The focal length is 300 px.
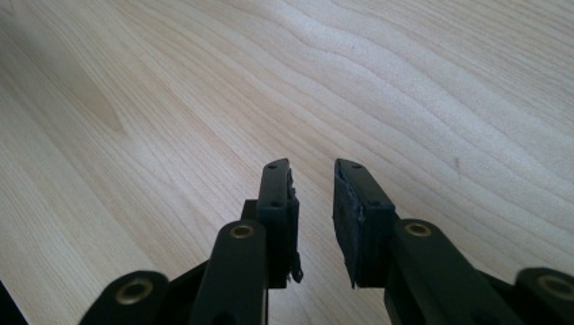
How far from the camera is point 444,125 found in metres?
0.137

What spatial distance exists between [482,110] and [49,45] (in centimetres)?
27.3

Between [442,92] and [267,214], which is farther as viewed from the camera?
[442,92]

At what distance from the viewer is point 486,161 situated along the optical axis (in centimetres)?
13.1

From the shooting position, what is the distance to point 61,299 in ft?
0.554

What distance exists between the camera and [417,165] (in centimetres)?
13.7

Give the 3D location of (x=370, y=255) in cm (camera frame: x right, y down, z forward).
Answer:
(2.1, 2.3, 7.2)

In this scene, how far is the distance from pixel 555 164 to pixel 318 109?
0.348 ft

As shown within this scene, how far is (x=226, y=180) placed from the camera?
0.158m

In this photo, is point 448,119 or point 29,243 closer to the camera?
point 448,119

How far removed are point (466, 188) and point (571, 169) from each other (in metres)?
0.042

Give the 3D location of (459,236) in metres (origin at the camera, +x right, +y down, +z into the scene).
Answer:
(0.076, 0.033, 0.129)

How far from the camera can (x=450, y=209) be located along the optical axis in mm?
131

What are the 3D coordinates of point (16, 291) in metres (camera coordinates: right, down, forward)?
(-0.162, 0.078, 0.177)

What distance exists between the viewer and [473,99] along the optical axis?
0.448ft

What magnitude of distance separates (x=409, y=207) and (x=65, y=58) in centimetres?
23.6

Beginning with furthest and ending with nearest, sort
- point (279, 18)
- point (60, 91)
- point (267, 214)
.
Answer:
1. point (60, 91)
2. point (279, 18)
3. point (267, 214)

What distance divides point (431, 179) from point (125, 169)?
0.547 feet

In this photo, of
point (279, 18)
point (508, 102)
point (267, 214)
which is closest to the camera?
point (267, 214)

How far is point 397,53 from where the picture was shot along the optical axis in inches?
5.83

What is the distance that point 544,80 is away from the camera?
5.16 inches

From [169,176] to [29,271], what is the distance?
0.354 feet

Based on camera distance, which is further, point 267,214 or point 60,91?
point 60,91
